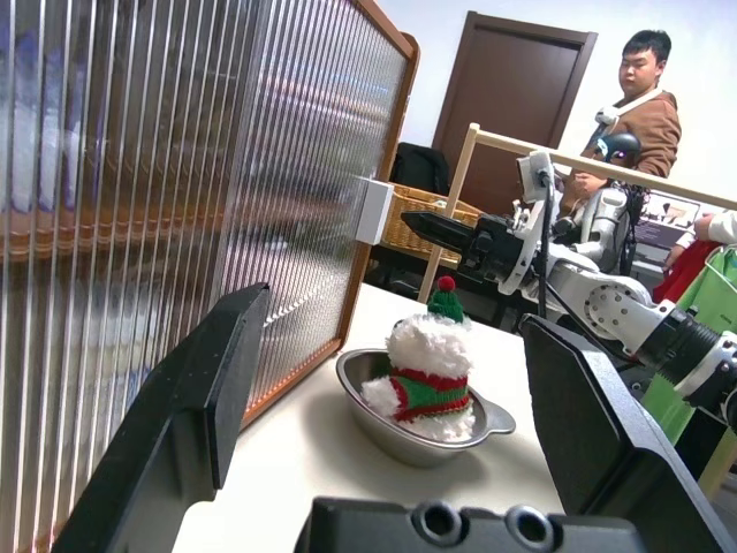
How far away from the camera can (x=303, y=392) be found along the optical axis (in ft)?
1.390

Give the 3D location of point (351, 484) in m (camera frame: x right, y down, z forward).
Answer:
(-0.012, 0.152, 0.332)

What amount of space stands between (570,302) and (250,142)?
0.315 metres

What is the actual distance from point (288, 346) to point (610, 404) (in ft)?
1.052

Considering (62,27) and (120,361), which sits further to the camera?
(120,361)

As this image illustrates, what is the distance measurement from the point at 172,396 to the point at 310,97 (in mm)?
252

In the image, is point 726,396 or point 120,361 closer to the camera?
point 120,361

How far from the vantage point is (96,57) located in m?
0.148

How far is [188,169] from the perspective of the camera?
205 millimetres

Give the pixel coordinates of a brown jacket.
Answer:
(658, 129)

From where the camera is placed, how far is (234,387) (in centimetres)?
8.0

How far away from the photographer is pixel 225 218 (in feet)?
0.787

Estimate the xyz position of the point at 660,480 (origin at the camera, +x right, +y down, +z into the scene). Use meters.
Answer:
(0.044, 0.031, 0.068)

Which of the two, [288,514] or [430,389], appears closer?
[288,514]

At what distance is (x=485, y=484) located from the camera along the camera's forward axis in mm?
368

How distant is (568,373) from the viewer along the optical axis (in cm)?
8.9

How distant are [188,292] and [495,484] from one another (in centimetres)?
29.1

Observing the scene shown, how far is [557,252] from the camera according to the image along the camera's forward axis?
0.424 metres
